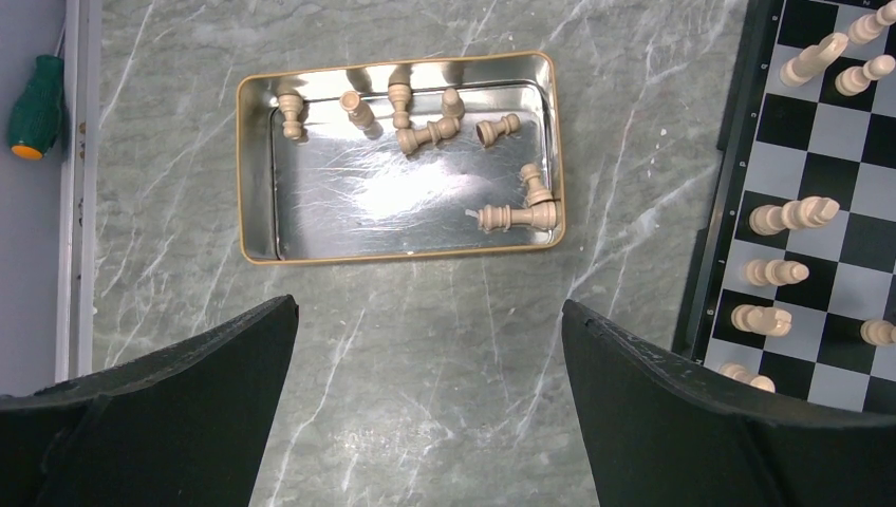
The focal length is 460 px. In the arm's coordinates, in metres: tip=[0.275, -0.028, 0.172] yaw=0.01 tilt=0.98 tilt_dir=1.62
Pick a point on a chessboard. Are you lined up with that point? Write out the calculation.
Chessboard: at (807, 139)
Spot straight below the gripper: (450, 302)
Gap right in the image ≈ 0.223 m
Gap up in the image ≈ 0.104 m
Image right, in the arm's axes = (cos(yaw), sin(yaw)) = (cos(0.01), sin(0.01)) = (1.000, 0.010)
Image up, in the arm's axes = (-sin(yaw), cos(yaw)) = (-0.010, 1.000)
Move = gap right · image right + gap up · image up = 0.223 · (1.000, 0.010) + 0.104 · (-0.010, 1.000) = (0.222, 0.106) m
Target = tip + move = (0.275, -0.028) + (0.222, 0.106) = (0.497, 0.078) m
Length of the move = √(0.222² + 0.106²) = 0.246 m
Lined up (within 0.02 m)? 0.246 ≥ 0.02, so no
